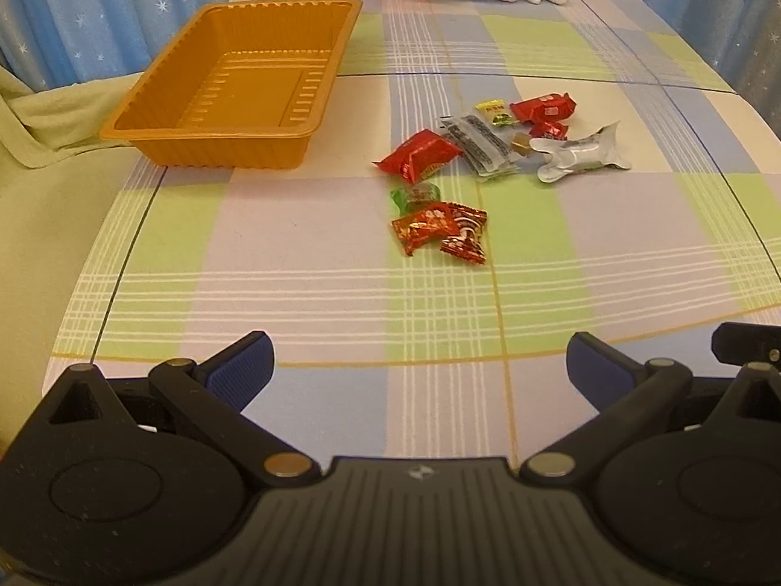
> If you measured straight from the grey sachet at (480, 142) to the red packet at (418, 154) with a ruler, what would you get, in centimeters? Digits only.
6.2
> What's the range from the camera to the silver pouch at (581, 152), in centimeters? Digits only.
39.7
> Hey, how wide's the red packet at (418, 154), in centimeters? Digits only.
3.7
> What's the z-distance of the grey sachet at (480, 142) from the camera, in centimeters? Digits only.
39.7
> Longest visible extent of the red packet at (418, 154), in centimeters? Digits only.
5.5
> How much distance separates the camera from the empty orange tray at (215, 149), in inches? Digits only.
14.2
